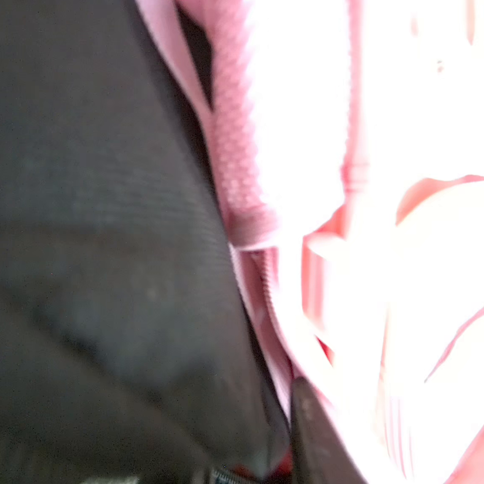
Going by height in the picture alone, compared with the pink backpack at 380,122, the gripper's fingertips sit lower.
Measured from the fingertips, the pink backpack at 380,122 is 86 mm away.
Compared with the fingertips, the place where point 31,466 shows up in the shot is lower.
